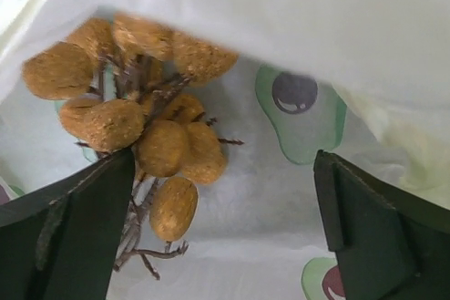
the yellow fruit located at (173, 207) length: 0.03 m
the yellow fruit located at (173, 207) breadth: 0.02 m
